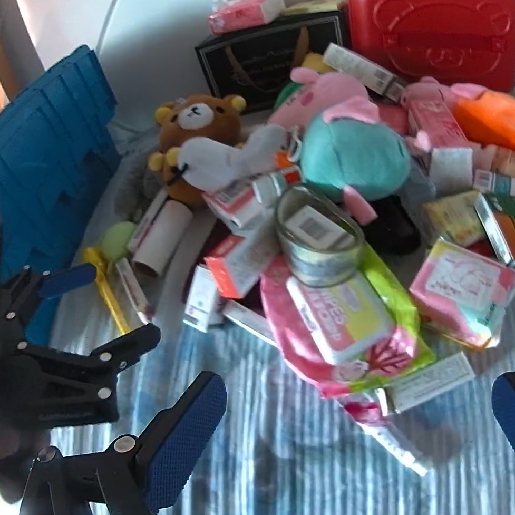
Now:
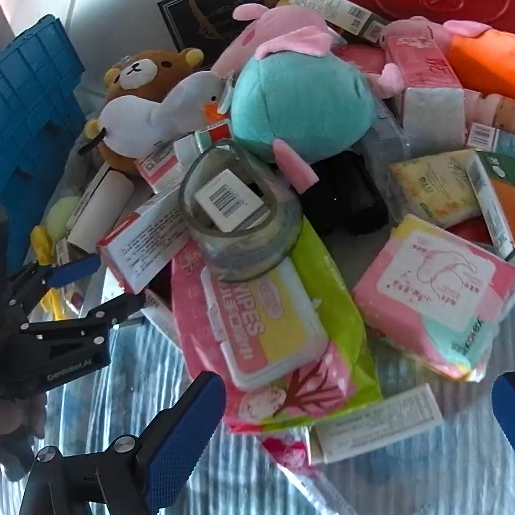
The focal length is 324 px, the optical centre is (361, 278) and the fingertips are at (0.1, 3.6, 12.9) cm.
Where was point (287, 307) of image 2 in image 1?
[363, 303]
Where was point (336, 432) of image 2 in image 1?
[402, 389]
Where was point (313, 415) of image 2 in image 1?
[390, 374]
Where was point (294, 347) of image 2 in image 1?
[371, 330]
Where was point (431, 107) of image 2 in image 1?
[449, 161]
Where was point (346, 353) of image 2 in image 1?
[410, 330]
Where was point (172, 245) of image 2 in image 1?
[264, 262]
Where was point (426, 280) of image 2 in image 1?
[457, 280]
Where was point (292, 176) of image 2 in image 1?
[358, 212]
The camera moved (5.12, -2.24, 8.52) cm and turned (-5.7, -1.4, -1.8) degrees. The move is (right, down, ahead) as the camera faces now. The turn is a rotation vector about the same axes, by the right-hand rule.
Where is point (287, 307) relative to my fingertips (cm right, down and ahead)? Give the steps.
Same point in image 1: (363, 303)
Lens distortion: small
Without the rotation = (363, 303) rotated by (5.7, 1.4, 1.8) degrees = (371, 271)
Disparity in x = 371 - 287 = 84 px
Pixels from centre = 371 - 361 = 10 px
Depth = (focal length × move right - pixels from centre × move ahead) / disparity = (324 × 5.12 - 10 × 8.52) / 84 = (1658.88 - 85.2) / 84 = 1573.68 / 84 = 18.7 cm
Right of the camera = (x - centre x) × depth / focal length = (287 - 361) × 18.7 / 324 = -4.3 cm
Down from the camera = (y - centre y) × depth / focal length = (307 - 278) × 18.7 / 324 = 1.7 cm
From the fingertips = (right, down, depth) - fingertips = (-4.3, 1.7, 18.7) - (0.1, 3.6, 12.9) = (-4.4, -1.9, 5.8) cm
Is that point where the fingertips would close? no
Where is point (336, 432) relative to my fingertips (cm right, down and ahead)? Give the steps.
Same point in image 1: (402, 389)
Lens distortion: too large to triangulate
Depth by eye ≈ 16.8 cm
Right of the camera ≈ -1.4 cm
Down from the camera ≈ 8.7 cm
From the fingertips = (right, down, depth) - fingertips = (-1.4, 8.7, 16.8) - (0.1, 3.6, 12.9) = (-1.5, 5.1, 3.9) cm
Is that point where the fingertips would close? no
